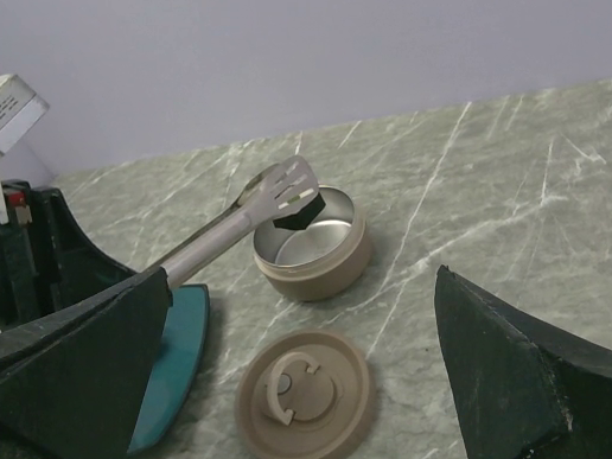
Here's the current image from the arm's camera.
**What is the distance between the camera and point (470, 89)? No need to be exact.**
59 cm

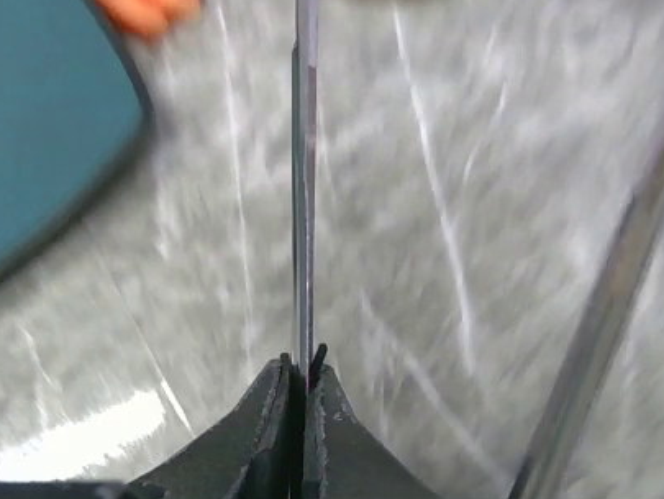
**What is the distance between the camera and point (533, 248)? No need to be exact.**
25 cm

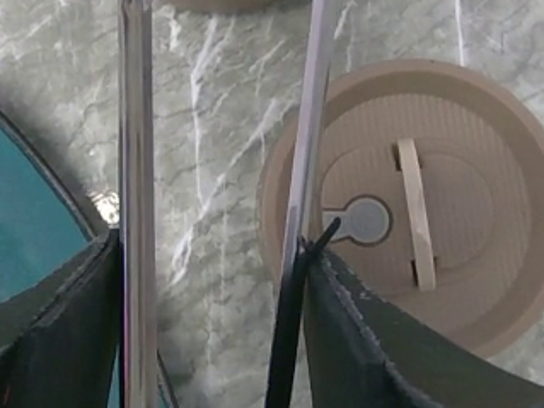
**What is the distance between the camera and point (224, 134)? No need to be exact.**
26 cm

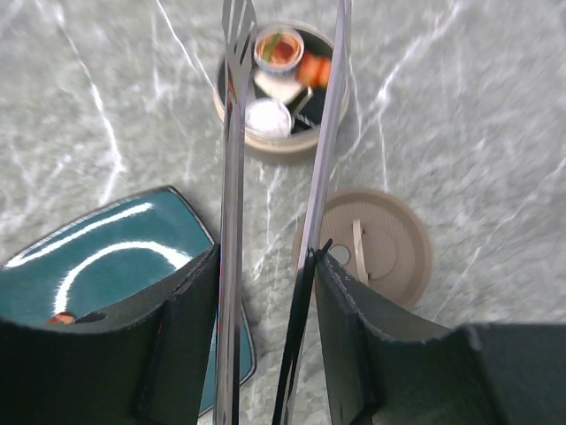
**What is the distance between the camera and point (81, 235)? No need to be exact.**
29 cm

